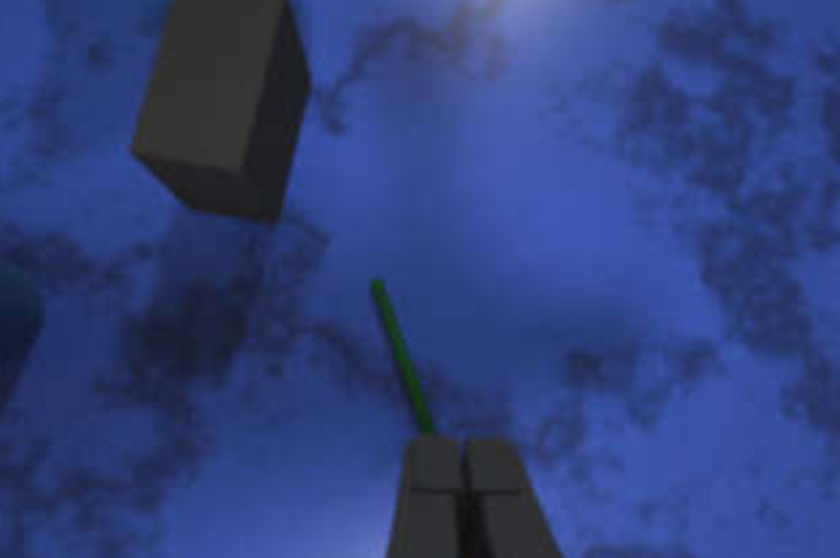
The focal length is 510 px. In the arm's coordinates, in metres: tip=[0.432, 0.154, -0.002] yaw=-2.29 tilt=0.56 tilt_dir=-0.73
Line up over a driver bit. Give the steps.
Driver bit: pixel (403, 358)
Spot straight below the gripper: (437, 457)
Error right in the picture ≈ -0.014 m
Error up in the picture ≈ 0.038 m
Picture right, in the arm's axes = (cos(yaw), sin(yaw)) = (cos(-2.29), sin(-2.29)) = (-0.659, -0.752)
Picture up, in the arm's axes = (-sin(yaw), cos(yaw)) = (0.752, -0.659)
Move = error right × picture right + error up × picture up = -0.014 × (-0.659, -0.752) + 0.038 × (0.752, -0.659) = (0.038, -0.015) m
Target = tip + move = (0.432, 0.154) + (0.038, -0.015) = (0.470, 0.139) m
Length of the move = √(0.038² + (-0.015)²) = 0.041 m
Already lined up (within 0.02 m)? 0.041 ≥ 0.02, so no
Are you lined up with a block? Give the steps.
Block: pixel (224, 100)
Spot straight below the gripper: (437, 457)
Error right in the picture ≈ -0.074 m
Error up in the picture ≈ 0.118 m
Picture right, in the arm's axes = (cos(yaw), sin(yaw)) = (cos(-2.29), sin(-2.29)) = (-0.659, -0.752)
Picture up, in the arm's axes = (-sin(yaw), cos(yaw)) = (0.752, -0.659)
Move = error right × picture right + error up × picture up = -0.074 × (-0.659, -0.752) + 0.118 × (0.752, -0.659) = (0.138, -0.022) m
Target = tip + move = (0.432, 0.154) + (0.138, -0.022) = (0.570, 0.132) m
Length of the move = √(0.138² + (-0.022)²) = 0.140 m
Lined up (within 0.02 m)? 0.140 ≥ 0.02, so no
